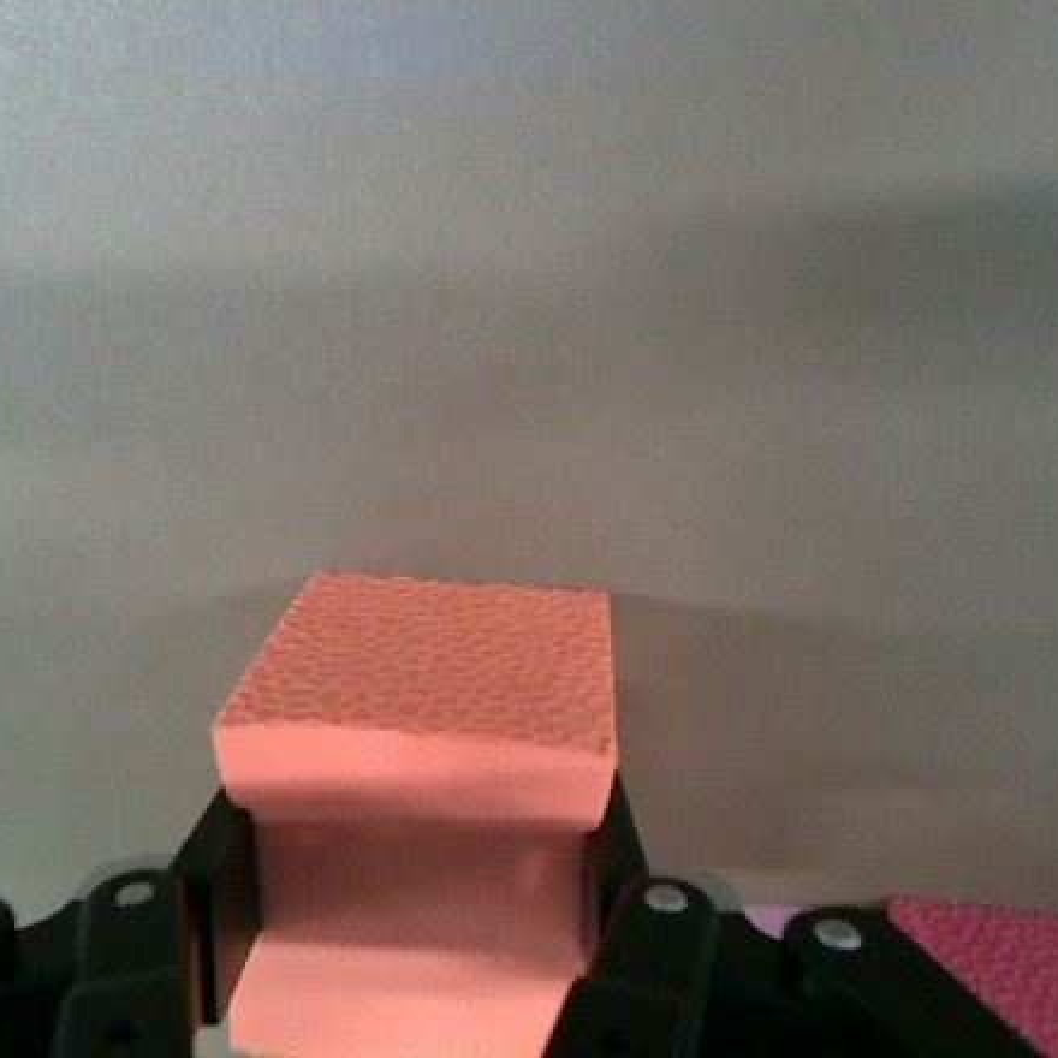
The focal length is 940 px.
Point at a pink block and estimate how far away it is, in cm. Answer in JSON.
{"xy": [414, 739], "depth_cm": 12.9}
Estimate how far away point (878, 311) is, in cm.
15.6
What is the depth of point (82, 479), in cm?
18.1
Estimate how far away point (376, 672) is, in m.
0.14
